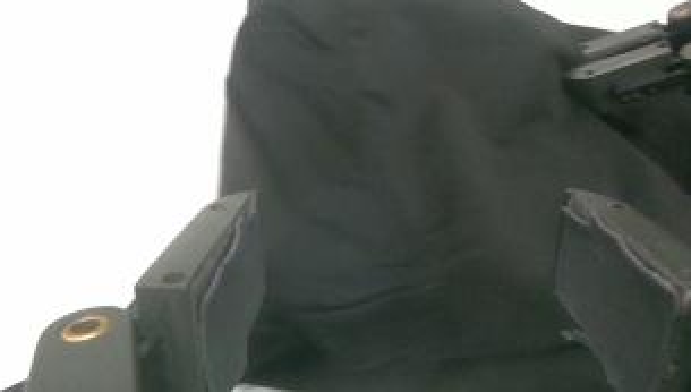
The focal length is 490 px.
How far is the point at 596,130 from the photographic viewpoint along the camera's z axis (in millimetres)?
197

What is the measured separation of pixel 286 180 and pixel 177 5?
0.098 m

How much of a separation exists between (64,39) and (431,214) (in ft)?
0.508

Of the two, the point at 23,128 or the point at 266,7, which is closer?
the point at 23,128

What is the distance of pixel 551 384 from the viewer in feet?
0.497

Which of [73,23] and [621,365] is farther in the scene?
[73,23]

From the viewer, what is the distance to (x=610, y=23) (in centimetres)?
27.2

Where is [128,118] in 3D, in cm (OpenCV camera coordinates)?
(-7.7, -2.7, 17.8)

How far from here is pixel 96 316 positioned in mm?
67

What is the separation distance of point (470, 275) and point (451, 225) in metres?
0.019

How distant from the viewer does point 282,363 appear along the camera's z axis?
0.149m

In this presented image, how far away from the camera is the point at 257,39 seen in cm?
21.3

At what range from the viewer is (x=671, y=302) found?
0.066 meters

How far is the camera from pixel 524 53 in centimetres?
20.4

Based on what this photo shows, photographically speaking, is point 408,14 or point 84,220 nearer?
point 84,220

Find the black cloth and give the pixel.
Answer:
(415, 150)

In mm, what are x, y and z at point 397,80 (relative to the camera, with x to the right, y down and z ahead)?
(22, -47, 201)

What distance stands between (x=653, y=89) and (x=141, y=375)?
0.209 metres
